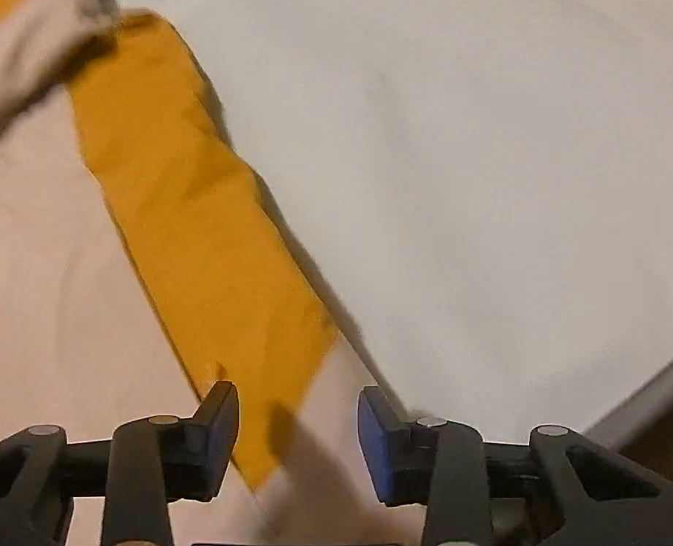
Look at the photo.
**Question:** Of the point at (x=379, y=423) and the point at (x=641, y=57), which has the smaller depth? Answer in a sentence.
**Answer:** The nearer one is the point at (x=379, y=423).

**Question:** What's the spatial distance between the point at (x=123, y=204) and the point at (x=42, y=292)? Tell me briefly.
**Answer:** Close to 7cm.

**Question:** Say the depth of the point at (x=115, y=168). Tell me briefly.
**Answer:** Around 26cm.

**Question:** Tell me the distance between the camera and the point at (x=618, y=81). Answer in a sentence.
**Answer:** It's roughly 24cm from the lens.

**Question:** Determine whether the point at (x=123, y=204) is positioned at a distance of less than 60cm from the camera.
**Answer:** Yes

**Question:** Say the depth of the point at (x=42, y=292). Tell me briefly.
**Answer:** 26cm or so.

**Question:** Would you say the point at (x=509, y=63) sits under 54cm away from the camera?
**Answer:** Yes

